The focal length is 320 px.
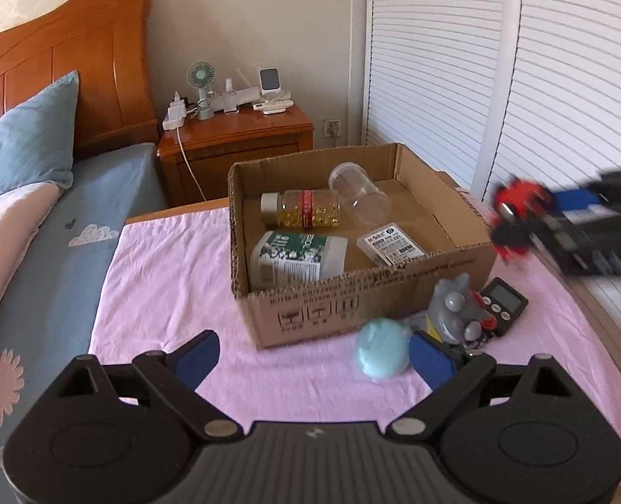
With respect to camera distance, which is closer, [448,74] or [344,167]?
[344,167]

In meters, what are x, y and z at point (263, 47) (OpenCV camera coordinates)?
(-0.184, -0.792, 1.045)

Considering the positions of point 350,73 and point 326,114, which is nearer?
point 350,73

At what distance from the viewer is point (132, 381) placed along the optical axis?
8.3 centimetres

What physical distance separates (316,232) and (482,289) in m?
0.20

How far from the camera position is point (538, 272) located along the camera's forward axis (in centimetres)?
33.5

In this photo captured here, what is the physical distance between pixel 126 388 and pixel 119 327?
26.9 centimetres

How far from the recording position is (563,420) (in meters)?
0.05

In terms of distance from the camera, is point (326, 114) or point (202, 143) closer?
point (202, 143)

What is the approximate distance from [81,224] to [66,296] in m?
0.24

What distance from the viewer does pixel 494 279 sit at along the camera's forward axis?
0.33 meters

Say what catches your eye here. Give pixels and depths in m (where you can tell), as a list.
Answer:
- black timer [505, 305]: 0.297 m
- open cardboard box [361, 301]: 0.265 m
- capsule bottle [306, 209]: 0.362 m
- green-labelled jar [297, 258]: 0.277 m
- small flat case [391, 245]: 0.340 m
- clear jar [361, 194]

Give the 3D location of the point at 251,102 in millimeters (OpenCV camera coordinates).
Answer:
(-219, -548, 1070)

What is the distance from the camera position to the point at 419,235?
1.209 feet

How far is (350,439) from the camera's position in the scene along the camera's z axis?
0.06 metres

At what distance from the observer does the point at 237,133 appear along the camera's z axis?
0.87 m

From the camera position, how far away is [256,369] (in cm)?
26.8

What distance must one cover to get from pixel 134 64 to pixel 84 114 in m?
0.24
